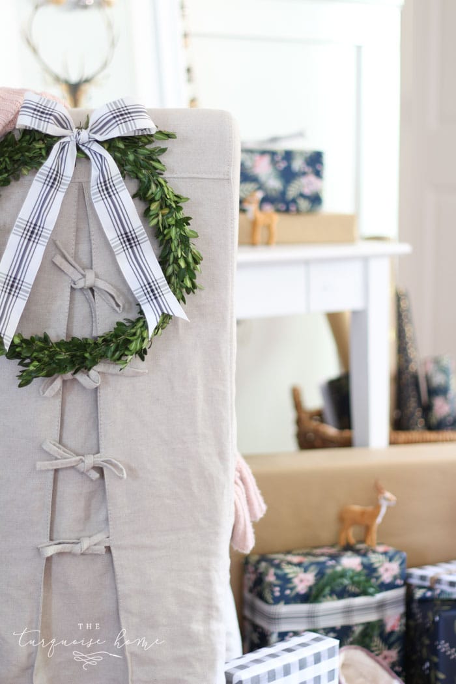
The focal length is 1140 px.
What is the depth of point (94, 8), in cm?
309.9
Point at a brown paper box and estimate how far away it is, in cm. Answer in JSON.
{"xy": [306, 228], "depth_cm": 298.3}
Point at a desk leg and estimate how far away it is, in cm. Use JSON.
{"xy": [370, 359], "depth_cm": 295.7}
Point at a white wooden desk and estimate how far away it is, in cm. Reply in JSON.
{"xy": [331, 293], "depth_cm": 288.9}
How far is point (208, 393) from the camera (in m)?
2.176
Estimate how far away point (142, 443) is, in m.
2.153
